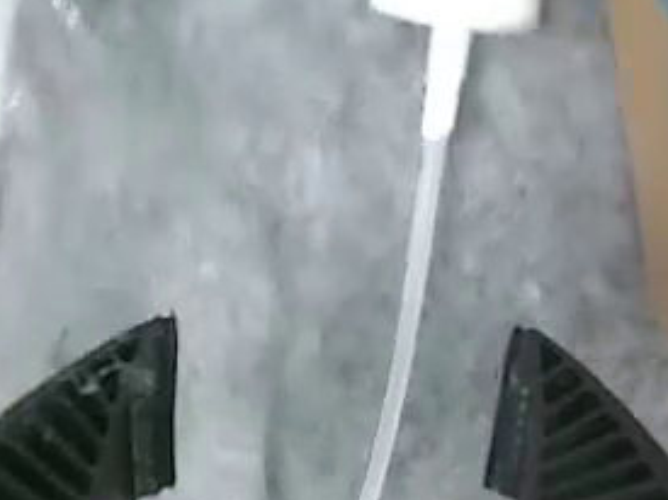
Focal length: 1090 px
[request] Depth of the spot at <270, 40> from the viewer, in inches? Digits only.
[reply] 6.4
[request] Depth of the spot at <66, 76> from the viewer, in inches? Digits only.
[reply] 6.3
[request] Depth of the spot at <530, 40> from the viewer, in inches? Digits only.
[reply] 6.6
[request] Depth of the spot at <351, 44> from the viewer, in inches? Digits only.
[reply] 6.5
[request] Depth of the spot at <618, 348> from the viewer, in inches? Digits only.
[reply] 7.4
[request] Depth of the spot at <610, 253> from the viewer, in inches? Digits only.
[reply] 7.2
